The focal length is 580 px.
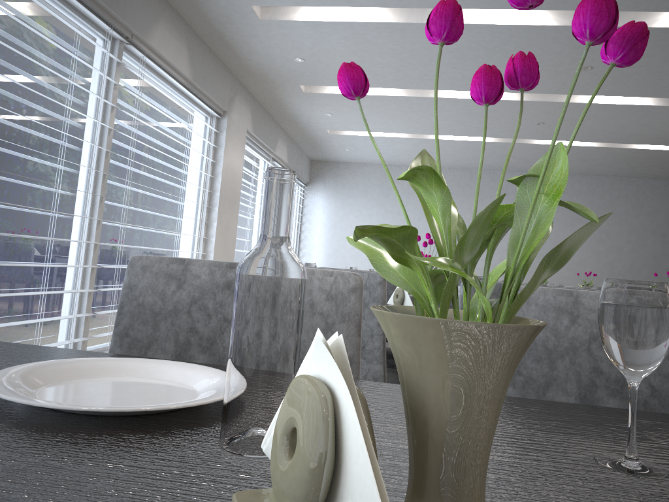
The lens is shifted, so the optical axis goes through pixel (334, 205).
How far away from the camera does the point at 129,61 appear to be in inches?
153

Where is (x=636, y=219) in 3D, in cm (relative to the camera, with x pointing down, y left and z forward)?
(21, -461, 884)

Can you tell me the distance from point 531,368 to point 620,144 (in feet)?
23.5

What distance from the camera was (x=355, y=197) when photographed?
946 centimetres

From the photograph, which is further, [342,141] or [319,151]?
[319,151]

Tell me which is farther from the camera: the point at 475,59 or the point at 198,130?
the point at 198,130

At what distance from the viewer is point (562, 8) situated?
3.65 metres

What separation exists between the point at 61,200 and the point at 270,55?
2313 mm

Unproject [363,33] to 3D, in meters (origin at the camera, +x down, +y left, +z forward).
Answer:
(-1.28, -0.22, 4.29)

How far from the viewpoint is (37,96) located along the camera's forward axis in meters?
2.98

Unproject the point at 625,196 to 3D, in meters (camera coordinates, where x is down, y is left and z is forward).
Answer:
(-0.14, -4.48, 8.89)

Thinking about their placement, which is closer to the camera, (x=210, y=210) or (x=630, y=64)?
(x=630, y=64)

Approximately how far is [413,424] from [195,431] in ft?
0.73

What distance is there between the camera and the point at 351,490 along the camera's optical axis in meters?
0.24

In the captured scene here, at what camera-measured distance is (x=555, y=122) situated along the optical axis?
6229mm

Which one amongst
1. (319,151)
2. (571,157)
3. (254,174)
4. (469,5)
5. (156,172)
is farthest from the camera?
(319,151)

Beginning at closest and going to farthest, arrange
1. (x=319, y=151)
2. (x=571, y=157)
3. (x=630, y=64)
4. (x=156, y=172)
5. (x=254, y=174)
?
(x=630, y=64)
(x=156, y=172)
(x=254, y=174)
(x=571, y=157)
(x=319, y=151)

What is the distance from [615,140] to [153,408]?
7286mm

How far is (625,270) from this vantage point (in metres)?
8.77

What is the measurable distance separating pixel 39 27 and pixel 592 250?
26.9 feet

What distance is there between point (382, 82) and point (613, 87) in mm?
2007

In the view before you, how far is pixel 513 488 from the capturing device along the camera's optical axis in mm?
368

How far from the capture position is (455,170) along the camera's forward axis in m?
9.29
